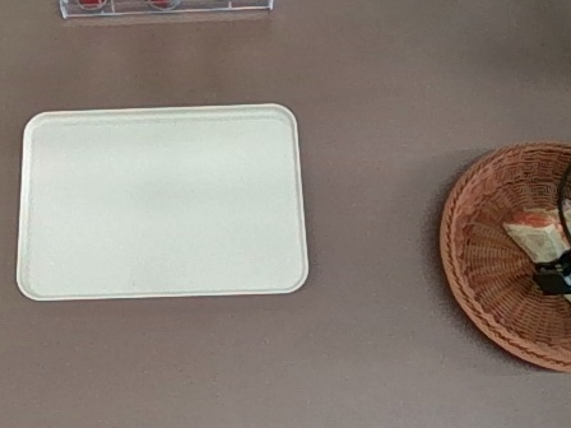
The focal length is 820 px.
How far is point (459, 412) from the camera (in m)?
1.004
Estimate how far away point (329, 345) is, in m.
1.041
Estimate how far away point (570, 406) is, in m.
1.000
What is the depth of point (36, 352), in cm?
105.2
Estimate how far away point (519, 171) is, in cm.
108.8
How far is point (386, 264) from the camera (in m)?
1.075
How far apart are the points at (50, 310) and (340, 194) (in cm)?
41.8
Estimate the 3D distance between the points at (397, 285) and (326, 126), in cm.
23.8
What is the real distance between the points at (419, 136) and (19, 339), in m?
0.604
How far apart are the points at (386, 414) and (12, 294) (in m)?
0.497
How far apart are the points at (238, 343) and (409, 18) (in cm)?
53.6
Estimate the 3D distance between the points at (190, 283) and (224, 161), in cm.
17.8
